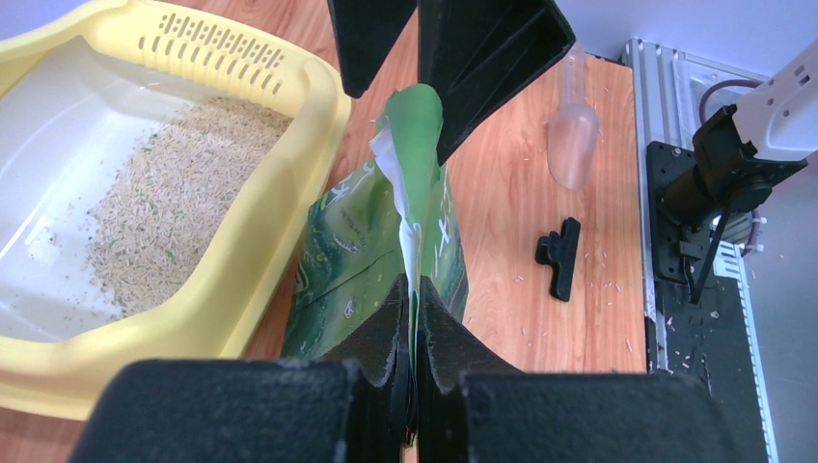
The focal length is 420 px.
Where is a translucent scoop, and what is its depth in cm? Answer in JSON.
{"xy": [575, 121], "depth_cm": 51.7}
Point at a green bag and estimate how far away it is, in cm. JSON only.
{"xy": [382, 233], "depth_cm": 23.7}
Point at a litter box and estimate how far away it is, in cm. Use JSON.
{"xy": [97, 71], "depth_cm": 40.3}
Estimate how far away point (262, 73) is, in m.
0.39
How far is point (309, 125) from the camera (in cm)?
35.2
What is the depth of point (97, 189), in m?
0.41
